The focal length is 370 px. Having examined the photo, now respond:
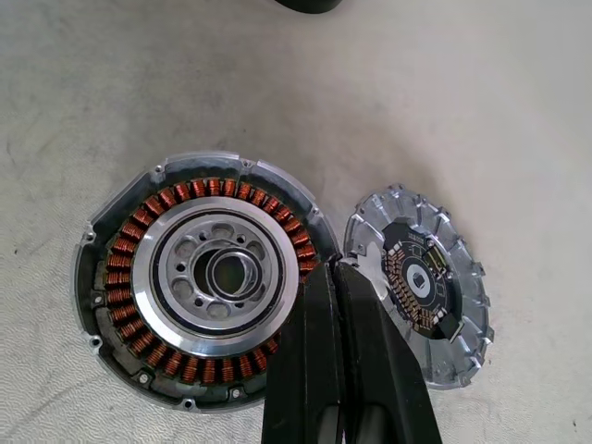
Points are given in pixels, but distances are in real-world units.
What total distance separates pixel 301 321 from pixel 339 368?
13mm

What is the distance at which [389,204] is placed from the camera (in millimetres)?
169

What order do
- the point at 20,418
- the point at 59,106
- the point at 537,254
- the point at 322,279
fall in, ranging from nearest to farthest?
the point at 322,279 < the point at 20,418 < the point at 59,106 < the point at 537,254

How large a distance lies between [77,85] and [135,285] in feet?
0.316

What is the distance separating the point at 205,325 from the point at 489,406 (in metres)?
0.134

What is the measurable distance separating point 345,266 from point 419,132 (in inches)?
6.30

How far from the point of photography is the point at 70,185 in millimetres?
140

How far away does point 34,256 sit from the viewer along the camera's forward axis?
0.418ft

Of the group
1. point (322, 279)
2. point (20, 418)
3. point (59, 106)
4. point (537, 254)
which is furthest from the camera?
point (537, 254)

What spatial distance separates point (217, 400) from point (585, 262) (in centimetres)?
22.5

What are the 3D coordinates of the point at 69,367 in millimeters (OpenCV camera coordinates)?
(-70, 47, 117)

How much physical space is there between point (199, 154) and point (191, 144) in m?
0.030

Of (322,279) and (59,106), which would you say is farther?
(59,106)

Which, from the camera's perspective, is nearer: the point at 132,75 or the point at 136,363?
the point at 136,363

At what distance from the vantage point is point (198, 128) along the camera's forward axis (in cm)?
17.1

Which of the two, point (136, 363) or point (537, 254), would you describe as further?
point (537, 254)

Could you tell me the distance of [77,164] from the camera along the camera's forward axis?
0.144 meters

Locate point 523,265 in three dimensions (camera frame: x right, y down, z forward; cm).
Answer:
(13.0, 2.6, 20.3)

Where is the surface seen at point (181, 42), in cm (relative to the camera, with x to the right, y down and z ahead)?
(-5.5, -9.2, 18.8)

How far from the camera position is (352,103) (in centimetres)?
21.5

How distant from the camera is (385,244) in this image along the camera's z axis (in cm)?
16.2

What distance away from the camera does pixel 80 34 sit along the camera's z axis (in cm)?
16.9

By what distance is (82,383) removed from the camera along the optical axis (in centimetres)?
11.6
